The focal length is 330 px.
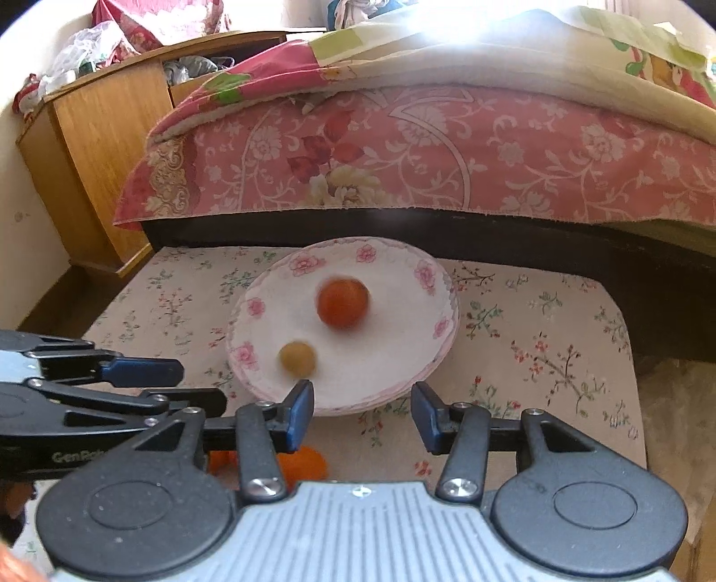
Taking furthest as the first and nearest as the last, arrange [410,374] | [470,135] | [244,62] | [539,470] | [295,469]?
[244,62] > [470,135] > [410,374] > [295,469] > [539,470]

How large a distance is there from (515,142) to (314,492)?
0.940 ft

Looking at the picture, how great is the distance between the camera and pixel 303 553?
4.1 cm

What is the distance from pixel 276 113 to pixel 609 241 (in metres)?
0.350

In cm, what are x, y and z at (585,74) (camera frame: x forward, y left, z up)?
(18.0, -19.1, 20.2)

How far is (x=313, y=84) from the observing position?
25.1 centimetres

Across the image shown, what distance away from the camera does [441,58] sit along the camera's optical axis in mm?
217

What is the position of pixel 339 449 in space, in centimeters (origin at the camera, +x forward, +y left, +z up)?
(20.9, 1.3, -9.1)

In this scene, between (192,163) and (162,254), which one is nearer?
(192,163)

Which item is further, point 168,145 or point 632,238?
point 168,145

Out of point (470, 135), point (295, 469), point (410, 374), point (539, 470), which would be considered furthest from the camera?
point (470, 135)

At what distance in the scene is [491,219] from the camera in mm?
275

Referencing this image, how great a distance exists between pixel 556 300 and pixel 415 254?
0.134 m

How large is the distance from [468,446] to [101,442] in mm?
118

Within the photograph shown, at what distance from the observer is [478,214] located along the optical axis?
27.8cm

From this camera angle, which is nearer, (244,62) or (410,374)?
(410,374)

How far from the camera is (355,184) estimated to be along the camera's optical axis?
0.301m

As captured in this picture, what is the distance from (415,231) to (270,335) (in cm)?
16.4

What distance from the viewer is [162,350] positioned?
29.6 cm

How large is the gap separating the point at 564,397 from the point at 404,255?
0.180 m

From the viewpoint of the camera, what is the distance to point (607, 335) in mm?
223

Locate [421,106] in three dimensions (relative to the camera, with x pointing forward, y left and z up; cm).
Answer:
(25.1, -5.4, 18.0)

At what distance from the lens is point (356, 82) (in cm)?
24.9
